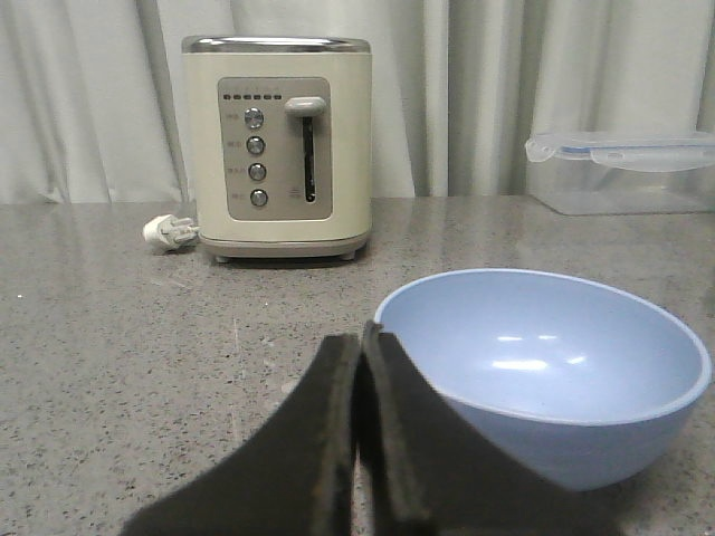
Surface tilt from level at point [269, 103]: 87 degrees
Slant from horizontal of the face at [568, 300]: 77 degrees
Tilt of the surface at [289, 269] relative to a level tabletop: 0 degrees
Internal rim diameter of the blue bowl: 5.0 inches
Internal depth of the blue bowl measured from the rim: 2.1 inches
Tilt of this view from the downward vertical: 69 degrees
